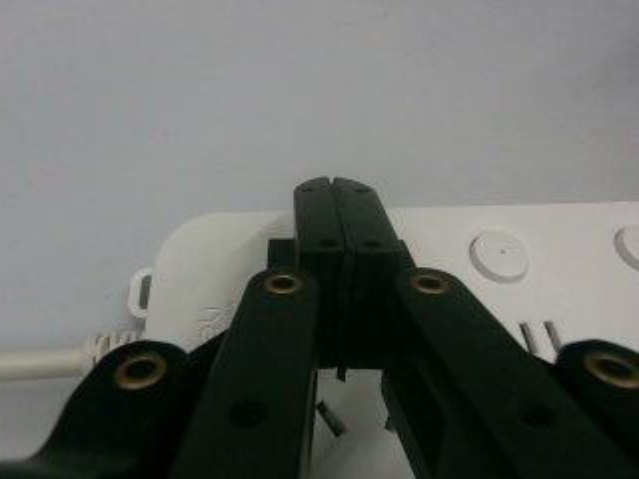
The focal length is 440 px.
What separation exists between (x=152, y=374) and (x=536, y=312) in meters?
0.09

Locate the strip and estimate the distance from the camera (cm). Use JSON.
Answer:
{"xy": [576, 260], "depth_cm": 11.8}

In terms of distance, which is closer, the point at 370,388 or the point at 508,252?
the point at 370,388

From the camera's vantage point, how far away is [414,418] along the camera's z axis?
0.233 ft

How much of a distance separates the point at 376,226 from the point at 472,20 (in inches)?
7.77

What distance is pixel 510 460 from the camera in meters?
0.05

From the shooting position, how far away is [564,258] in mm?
118

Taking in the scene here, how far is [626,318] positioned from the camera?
10.9 centimetres

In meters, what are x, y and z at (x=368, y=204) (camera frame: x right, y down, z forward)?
(0.011, -0.008, 0.103)

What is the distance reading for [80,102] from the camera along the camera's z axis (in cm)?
17.8

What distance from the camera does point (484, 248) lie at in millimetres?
115

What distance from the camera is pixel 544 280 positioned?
11.4 cm

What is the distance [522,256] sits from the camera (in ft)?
0.38

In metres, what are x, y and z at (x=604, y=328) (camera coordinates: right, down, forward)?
(0.069, 0.022, 0.107)

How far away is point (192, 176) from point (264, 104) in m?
0.05

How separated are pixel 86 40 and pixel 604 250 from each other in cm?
22.7

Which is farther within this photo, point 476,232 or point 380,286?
point 476,232

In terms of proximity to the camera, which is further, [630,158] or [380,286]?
[630,158]
